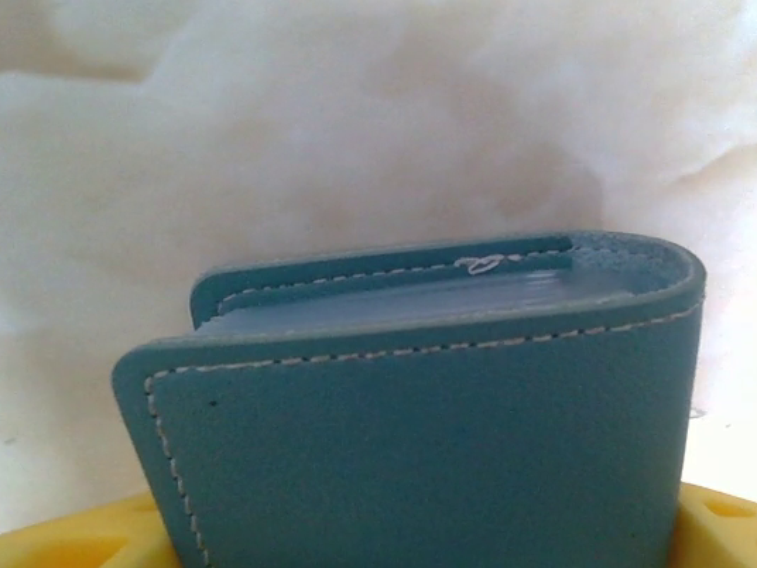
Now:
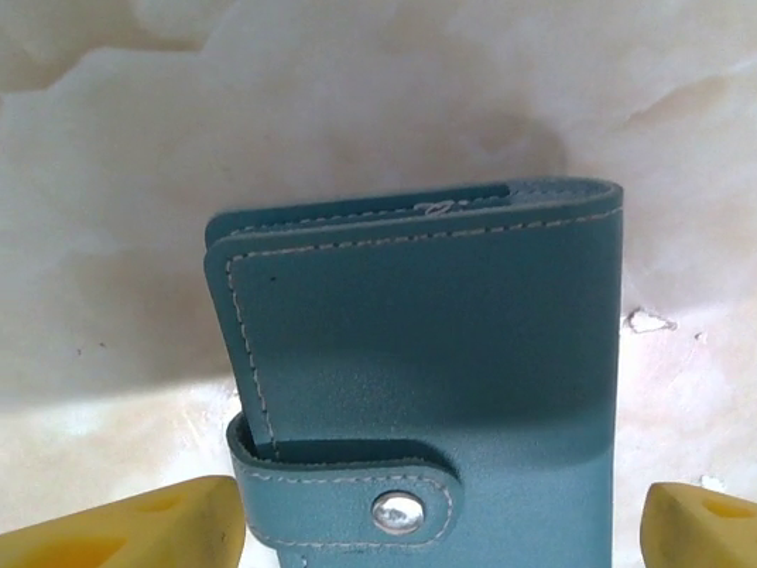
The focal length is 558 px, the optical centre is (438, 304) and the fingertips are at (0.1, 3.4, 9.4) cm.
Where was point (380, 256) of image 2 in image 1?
[371, 376]
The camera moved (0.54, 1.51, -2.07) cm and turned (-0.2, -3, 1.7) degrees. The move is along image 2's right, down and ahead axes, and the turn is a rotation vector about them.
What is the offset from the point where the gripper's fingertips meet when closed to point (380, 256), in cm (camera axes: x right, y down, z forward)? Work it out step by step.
Same point in image 1: (371, 376)
Lens distortion: small
Corrected for the turn = (371, 376) rotated by (0.2, 3, -1.7) degrees = (403, 375)
Parallax in y = 375 - 256 = 119 px
Pixels from centre = 375 - 304 = 71 px
Depth = (focal length * move down - pixels from centre * move ahead) / parallax = (558 * 1.51 - 71 * (-2.07)) / 119 = (842.58 - (-146.97)) / 119 = 989.55 / 119 = 8.3 cm
Right of the camera = (x - centre x) * depth / focal length = (380 - 438) * 8.3 / 558 = -0.9 cm
Down from the camera = (y - centre y) * depth / focal length = (256 - 304) * 8.3 / 558 = -0.7 cm
Offset = (right, down, depth) - fingertips = (-0.9, -0.7, 8.3) - (0.1, 3.4, 9.4) = (-1.0, -4.1, -1.1) cm
Is that point where the fingertips would close? no
